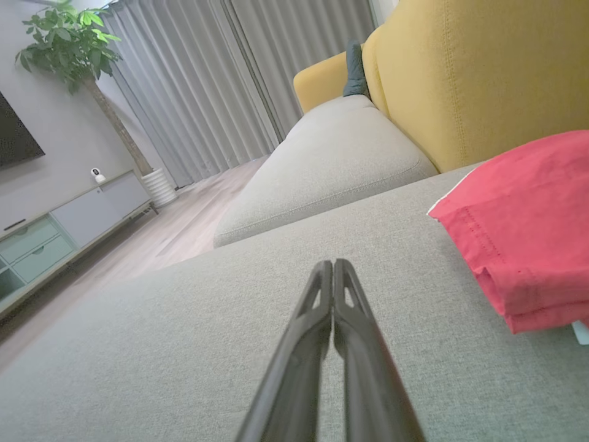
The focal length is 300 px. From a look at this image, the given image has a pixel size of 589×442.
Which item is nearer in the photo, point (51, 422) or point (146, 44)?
point (51, 422)

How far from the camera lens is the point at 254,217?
723 mm

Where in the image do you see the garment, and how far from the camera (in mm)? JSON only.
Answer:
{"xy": [586, 226], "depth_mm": 145}

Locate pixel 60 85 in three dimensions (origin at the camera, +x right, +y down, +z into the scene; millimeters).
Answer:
(-2206, -1282, 3145)

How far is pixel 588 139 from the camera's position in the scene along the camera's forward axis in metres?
0.186

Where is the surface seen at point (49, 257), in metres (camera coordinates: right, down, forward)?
(-1.654, 0.251, 2.187)

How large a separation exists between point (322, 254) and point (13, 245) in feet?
8.019

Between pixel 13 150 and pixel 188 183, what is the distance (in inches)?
79.21

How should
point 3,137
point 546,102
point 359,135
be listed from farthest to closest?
point 3,137 → point 359,135 → point 546,102

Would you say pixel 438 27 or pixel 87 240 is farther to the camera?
pixel 87 240

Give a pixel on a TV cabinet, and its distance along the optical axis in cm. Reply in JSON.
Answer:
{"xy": [29, 245], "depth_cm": 210.4}

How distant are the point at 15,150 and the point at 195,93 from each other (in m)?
1.922

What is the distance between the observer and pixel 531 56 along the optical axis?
442 millimetres

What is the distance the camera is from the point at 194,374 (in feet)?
0.863

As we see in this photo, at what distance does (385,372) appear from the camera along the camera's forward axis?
6.0cm

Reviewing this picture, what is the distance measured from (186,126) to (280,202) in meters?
3.736

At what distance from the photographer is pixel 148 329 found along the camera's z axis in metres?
0.364

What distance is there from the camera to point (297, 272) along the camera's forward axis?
1.082 feet

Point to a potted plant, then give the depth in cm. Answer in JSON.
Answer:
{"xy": [72, 43], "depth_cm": 298.8}

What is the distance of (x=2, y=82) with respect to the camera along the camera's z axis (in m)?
2.625
